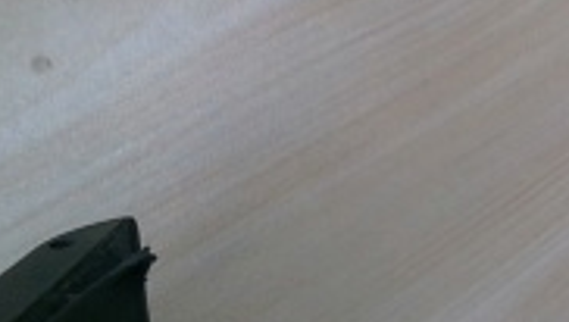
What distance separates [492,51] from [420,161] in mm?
36

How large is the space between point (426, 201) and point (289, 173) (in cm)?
3.3

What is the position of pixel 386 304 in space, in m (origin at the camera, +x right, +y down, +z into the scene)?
(0.022, 0.031, 0.144)

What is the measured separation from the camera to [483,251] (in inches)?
6.07

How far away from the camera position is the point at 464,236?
0.153 metres

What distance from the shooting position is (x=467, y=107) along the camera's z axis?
0.159 m

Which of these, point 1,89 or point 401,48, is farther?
point 401,48

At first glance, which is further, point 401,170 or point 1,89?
point 401,170

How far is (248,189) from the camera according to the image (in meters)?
0.139

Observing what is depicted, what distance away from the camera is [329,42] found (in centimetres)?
15.0

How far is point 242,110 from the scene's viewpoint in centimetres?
14.1

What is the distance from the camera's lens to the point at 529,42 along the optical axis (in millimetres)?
168

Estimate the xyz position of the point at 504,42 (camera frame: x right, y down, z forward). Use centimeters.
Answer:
(5.5, -3.0, 16.5)

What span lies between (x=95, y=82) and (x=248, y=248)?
4.2 cm

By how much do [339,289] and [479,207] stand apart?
0.134 feet

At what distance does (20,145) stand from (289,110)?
5.1 centimetres

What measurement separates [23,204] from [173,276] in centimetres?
2.9

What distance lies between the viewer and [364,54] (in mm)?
152

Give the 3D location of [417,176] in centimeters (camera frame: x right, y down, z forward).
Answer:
(3.0, 0.4, 15.2)

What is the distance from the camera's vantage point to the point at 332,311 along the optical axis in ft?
0.460
